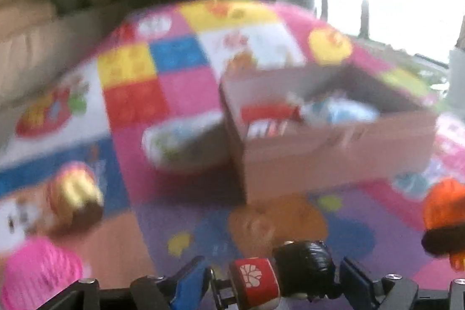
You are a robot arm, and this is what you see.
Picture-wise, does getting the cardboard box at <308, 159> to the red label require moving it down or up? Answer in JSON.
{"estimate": "down"}
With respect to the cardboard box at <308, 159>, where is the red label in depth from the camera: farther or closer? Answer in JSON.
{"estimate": "closer"}
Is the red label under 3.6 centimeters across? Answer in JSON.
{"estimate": true}
